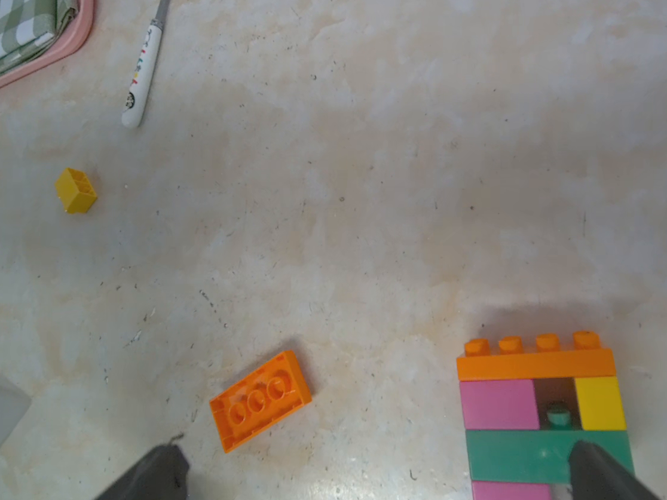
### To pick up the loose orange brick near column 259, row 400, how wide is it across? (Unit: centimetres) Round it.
Approx. 3 cm

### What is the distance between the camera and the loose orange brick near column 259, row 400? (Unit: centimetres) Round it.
Approx. 25 cm

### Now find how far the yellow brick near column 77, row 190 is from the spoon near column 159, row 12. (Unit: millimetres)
Approx. 152 mm

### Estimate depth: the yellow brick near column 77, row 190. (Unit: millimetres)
Approx. 327 mm

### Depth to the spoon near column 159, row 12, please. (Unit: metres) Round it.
Approx. 0.33 m

